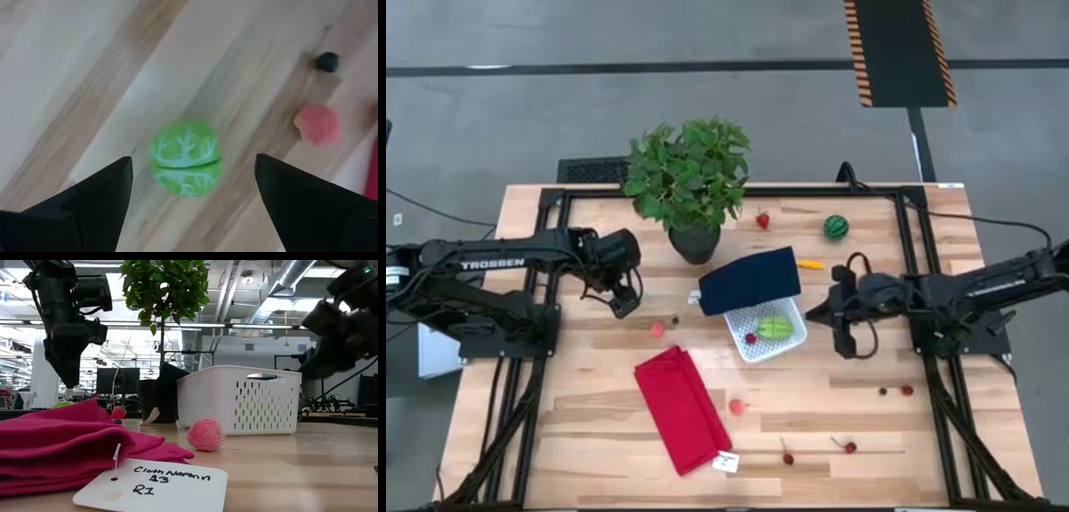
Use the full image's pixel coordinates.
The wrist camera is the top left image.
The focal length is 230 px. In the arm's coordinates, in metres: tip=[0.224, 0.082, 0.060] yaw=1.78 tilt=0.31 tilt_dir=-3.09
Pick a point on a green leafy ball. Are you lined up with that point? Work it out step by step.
Green leafy ball: pixel (185, 167)
Spot straight below the gripper: (185, 153)
Offset right in the picture ≈ 0.000 m
Offset up in the picture ≈ -0.009 m
Picture right, in the arm's axes = (cos(yaw), sin(yaw)) = (cos(1.78), sin(1.78)) = (-0.208, 0.978)
Picture up, in the arm's axes = (-sin(yaw), cos(yaw)) = (-0.978, -0.208)
Move = offset right · picture right + offset up · picture up = 0.000 · (-0.208, 0.978) + (-0.009) · (-0.978, -0.208) = (0.009, 0.002) m
Target = tip + move = (0.224, 0.082) + (0.009, 0.002) = (0.233, 0.084) m
Distance to move = √(0.009² + 0.002²) = 0.009 m
Lined up (within 0.02 m)? 0.009 < 0.02, so yes
